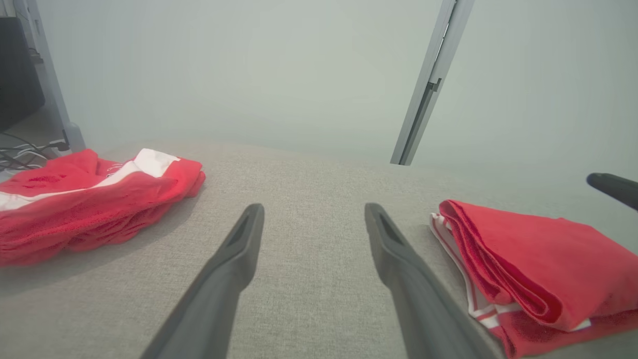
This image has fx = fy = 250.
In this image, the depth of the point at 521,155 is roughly 30.3 in.
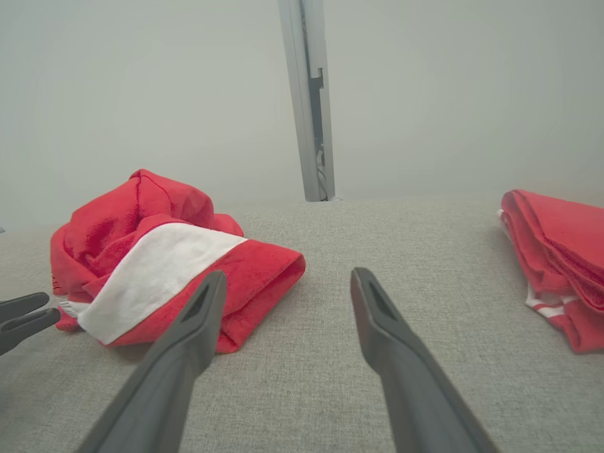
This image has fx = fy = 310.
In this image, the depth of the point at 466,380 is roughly 6.3 in.
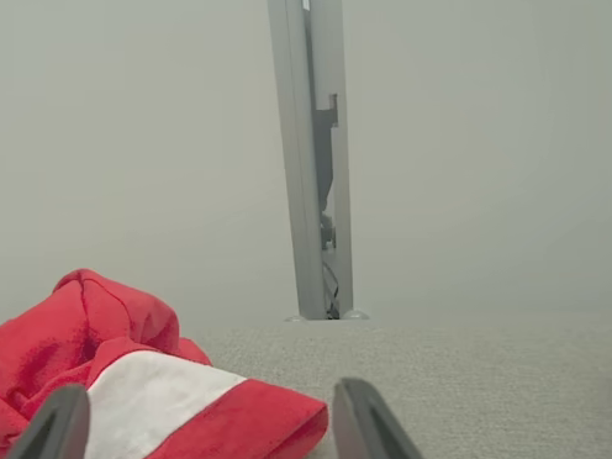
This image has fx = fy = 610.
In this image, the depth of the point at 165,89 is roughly 28.2 in.
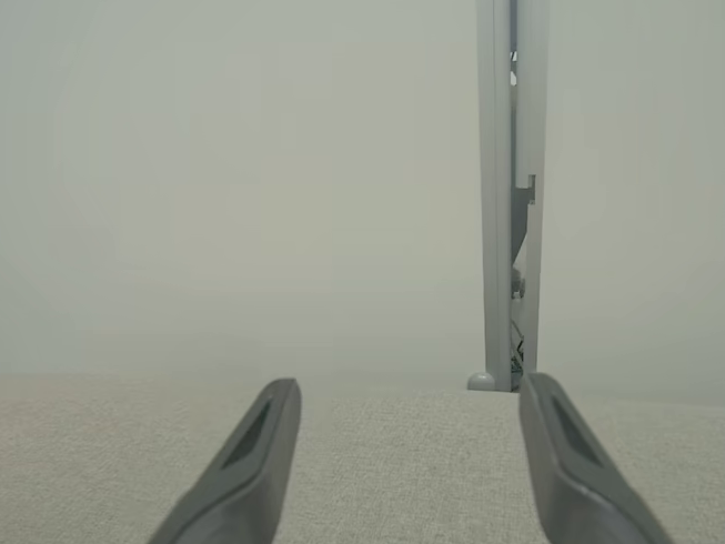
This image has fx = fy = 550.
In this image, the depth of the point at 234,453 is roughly 3.4 in.
